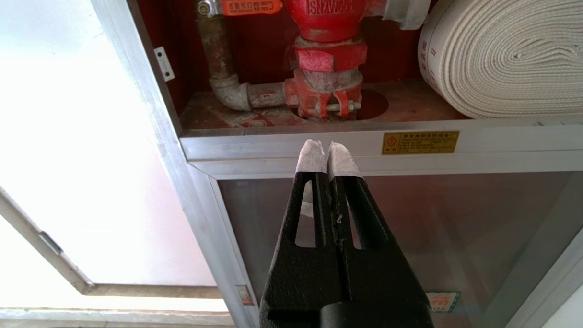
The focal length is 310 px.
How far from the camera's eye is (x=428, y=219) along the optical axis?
0.478 metres

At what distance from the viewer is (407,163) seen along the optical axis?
1.343ft

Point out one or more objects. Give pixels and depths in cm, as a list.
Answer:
- dark pane [446, 230]: 49.2 cm
- valve [327, 10]: 33.9 cm
- yellow plate [419, 143]: 38.9 cm

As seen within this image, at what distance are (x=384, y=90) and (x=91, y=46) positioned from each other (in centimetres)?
52.7

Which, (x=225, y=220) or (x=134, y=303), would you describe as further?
(x=134, y=303)

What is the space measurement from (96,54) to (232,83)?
12.66 inches

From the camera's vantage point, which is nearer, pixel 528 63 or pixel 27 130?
pixel 528 63

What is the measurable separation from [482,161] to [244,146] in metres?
0.312

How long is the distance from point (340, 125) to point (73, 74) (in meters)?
0.544

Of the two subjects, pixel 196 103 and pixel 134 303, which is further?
pixel 134 303

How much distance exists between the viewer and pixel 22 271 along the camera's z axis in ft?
3.434

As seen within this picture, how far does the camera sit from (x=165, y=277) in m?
1.070

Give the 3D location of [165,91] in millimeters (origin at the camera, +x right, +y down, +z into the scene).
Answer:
(-153, -89, 383)

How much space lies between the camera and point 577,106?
375mm

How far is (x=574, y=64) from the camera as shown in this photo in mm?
352

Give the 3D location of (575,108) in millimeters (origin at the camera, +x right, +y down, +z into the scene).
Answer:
(354, -70, 376)

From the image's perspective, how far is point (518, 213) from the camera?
0.455m

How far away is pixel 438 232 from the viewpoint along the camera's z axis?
0.495 meters
